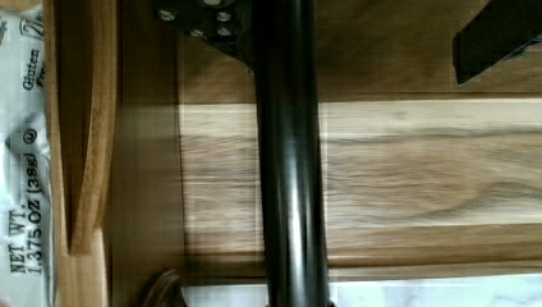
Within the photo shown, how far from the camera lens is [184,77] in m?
0.195

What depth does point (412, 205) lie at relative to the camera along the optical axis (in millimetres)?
199

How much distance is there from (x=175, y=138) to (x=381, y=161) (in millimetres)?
102

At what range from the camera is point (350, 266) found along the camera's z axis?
0.199 m

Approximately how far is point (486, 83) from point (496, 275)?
0.098m

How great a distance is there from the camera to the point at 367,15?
0.199 meters

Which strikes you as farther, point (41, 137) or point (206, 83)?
point (206, 83)

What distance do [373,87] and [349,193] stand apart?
0.180 ft

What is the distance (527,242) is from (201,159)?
0.171 meters

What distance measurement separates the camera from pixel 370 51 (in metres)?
0.199

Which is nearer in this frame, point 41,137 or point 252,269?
point 41,137

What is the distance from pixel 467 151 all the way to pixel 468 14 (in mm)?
69

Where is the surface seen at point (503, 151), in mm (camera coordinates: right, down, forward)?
(115, 1, 201)

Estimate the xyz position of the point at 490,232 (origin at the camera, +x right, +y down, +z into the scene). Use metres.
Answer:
(0.108, 0.042, 0.201)

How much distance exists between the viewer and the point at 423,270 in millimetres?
200

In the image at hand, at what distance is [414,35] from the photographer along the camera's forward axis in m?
0.199

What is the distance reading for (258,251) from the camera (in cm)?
19.7

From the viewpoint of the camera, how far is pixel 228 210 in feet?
0.643

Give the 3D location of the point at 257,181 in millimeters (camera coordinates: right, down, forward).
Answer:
(-10, 16, 197)

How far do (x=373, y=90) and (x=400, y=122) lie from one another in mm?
21

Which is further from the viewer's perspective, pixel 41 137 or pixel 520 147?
pixel 520 147
